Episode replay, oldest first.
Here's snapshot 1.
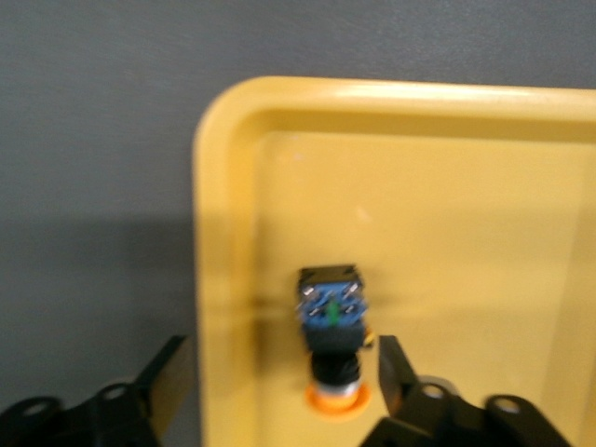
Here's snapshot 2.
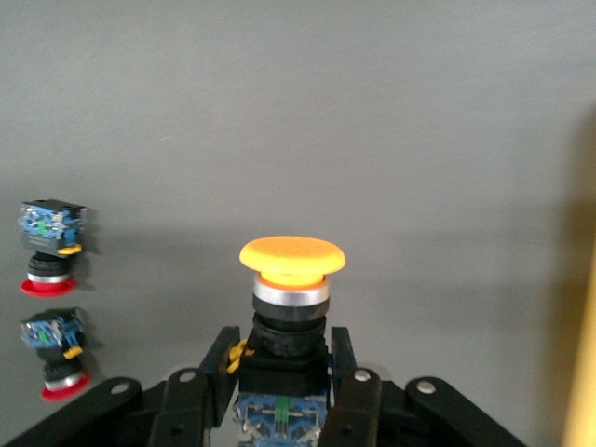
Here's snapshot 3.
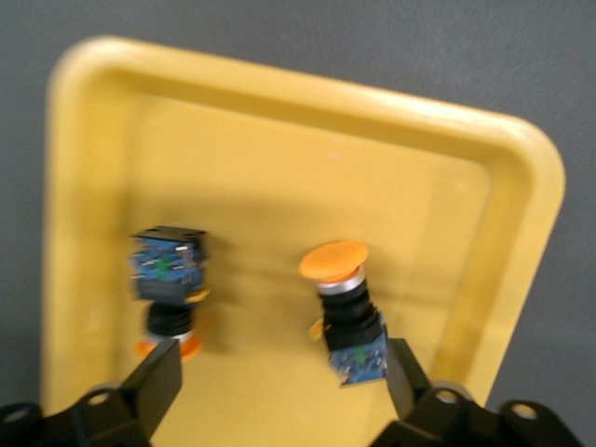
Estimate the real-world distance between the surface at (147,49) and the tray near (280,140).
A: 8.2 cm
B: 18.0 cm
A: 8.2 cm
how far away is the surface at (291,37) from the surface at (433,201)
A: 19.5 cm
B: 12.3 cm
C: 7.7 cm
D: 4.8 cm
B: 12.3 cm
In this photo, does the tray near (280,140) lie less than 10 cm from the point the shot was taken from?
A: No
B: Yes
A: No
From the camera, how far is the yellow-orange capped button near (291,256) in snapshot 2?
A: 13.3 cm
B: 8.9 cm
A: 13.3 cm
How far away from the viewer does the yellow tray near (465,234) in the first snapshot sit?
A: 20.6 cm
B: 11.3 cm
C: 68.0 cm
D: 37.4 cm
A: 20.6 cm
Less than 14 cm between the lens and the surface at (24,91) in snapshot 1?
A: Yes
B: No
B: No
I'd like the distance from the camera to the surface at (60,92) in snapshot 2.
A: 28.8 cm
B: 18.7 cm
A: 28.8 cm
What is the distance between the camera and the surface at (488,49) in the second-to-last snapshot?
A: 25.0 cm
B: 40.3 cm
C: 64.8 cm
A: 25.0 cm
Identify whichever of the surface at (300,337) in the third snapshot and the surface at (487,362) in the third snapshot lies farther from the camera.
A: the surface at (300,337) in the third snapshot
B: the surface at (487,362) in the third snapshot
A: the surface at (300,337) in the third snapshot
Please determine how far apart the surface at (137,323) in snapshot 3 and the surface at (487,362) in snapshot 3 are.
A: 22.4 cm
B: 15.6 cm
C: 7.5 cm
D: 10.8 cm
A: 22.4 cm
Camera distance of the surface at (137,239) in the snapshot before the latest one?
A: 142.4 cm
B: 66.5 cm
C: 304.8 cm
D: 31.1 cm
D: 31.1 cm
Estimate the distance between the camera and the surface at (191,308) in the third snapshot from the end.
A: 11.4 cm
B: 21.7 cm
B: 21.7 cm
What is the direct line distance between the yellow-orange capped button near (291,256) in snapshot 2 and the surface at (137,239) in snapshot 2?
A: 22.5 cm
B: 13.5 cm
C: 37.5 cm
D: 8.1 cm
A: 22.5 cm
